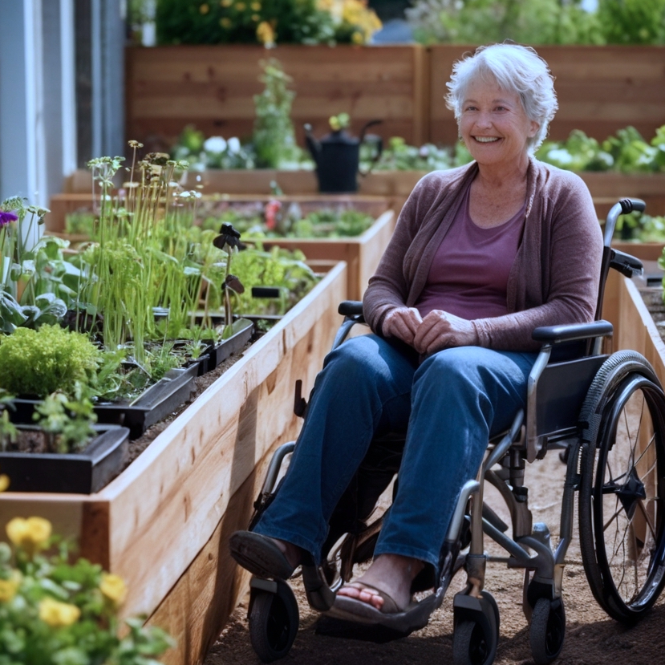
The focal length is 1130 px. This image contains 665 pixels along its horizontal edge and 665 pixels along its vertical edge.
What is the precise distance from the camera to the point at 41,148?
6010 millimetres

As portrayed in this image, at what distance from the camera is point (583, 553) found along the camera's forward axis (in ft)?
7.39

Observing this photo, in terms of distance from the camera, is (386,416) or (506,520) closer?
(386,416)

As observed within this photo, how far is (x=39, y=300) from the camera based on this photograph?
2.69 metres

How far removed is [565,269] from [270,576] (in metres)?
0.92

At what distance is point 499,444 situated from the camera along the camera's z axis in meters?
2.28

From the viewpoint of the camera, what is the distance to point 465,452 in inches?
84.5

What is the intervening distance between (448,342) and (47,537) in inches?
41.7

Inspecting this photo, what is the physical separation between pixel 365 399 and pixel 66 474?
27.8 inches

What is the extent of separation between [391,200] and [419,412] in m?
4.45

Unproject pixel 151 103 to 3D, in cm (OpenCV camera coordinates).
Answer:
(-125, -158, 788)

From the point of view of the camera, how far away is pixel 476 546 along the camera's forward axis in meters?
2.19

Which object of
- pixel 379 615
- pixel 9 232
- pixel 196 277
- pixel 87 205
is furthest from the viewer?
pixel 87 205

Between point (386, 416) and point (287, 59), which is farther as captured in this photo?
point (287, 59)

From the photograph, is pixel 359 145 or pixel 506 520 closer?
pixel 506 520

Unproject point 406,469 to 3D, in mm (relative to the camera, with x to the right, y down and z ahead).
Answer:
(141, 262, 2159)

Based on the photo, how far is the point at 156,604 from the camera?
1920 millimetres

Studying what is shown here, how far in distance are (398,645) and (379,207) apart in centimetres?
396

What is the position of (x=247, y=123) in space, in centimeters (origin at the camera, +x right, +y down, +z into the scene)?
(-59, -145, 784)

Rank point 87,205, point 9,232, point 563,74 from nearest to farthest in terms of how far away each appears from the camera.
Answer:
point 9,232, point 87,205, point 563,74

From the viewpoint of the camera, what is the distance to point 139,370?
2507 millimetres

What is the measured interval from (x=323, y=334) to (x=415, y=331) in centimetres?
144

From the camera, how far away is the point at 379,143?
700 cm
